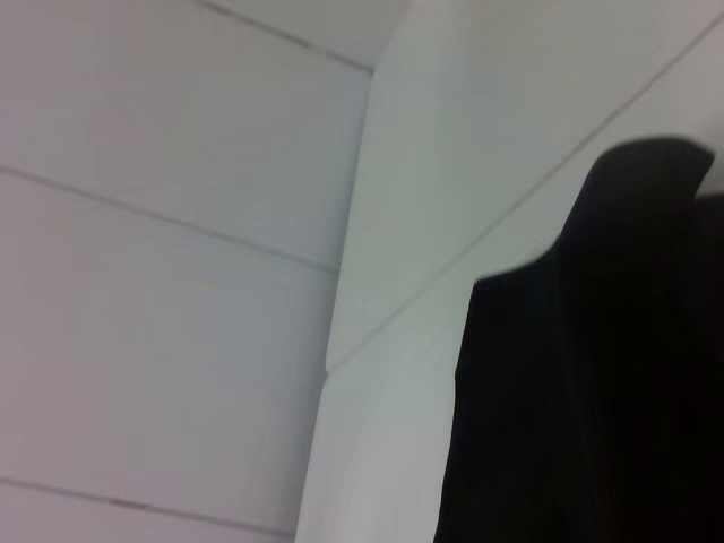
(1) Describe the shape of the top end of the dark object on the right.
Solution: A rounded, curved tab
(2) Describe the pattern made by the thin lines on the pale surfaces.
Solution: A grid of tile-like or panel seams
(3) is the camera less than 20 in away from pixel (217,373)
Answer yes or no.
Solution: no
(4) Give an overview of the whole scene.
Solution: Two pale, smooth surfaces divided by thin grey seams meet at an angle. A dark, nearly featureless object fills the lower right side of the view. The picture is slightly blurry and otherwise empty.
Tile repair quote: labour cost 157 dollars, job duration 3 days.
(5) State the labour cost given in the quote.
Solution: 157 dollars
(6) what is distance between pixel (542,226) and the point @ (385,454)
Use inches. Tell me briefly.
Solution: Pixel (542,226) and the point @ (385,454) are 11.0 in apart.
(7) Who's farther from the camera here, pixel (189,197) or the point @ (385,454)? Answer in a sentence.
Solution: Out of pixel (189,197) and the point @ (385,454), the one further from the camera is pixel (189,197).
